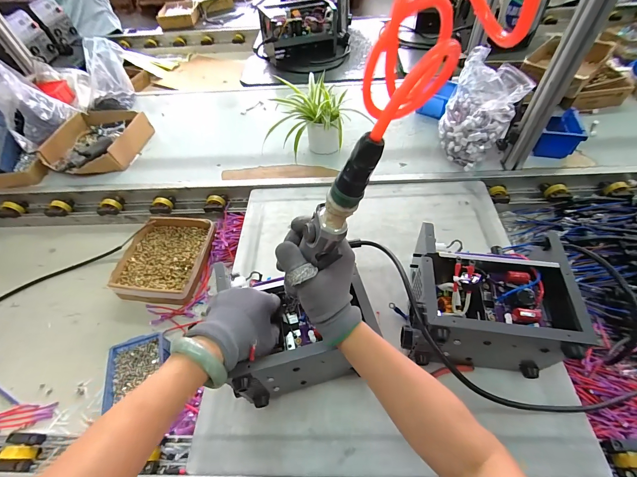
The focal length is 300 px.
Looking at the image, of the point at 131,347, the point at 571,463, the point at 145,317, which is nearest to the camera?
the point at 571,463

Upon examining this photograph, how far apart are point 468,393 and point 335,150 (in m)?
0.63

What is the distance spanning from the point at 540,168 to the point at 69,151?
133.8 centimetres

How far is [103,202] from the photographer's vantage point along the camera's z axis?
2.728ft

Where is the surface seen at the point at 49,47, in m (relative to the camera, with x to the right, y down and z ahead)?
(-1.172, -0.831, 1.362)

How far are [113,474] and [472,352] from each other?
455 mm

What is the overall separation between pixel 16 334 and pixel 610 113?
5.631 ft

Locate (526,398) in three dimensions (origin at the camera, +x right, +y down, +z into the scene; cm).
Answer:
(32.9, 25.3, 45.5)

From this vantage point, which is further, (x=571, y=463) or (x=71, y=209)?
(x=71, y=209)

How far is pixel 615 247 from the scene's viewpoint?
633mm

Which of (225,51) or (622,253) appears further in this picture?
(225,51)

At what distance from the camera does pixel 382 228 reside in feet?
2.21

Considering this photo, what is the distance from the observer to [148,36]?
1.57 meters

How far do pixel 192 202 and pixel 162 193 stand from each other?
94mm

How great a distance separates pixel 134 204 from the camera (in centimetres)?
88.1

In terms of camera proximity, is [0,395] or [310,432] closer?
[310,432]

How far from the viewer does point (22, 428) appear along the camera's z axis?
56.8 cm

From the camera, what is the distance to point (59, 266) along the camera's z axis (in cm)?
79.9

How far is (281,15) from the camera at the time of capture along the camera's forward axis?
1.12m

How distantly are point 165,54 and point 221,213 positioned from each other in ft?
4.03

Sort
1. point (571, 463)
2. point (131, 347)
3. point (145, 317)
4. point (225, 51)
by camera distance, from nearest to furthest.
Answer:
point (571, 463), point (131, 347), point (145, 317), point (225, 51)

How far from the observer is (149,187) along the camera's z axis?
82.3 cm

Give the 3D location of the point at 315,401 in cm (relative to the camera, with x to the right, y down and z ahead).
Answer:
(-0.3, 26.4, 47.8)
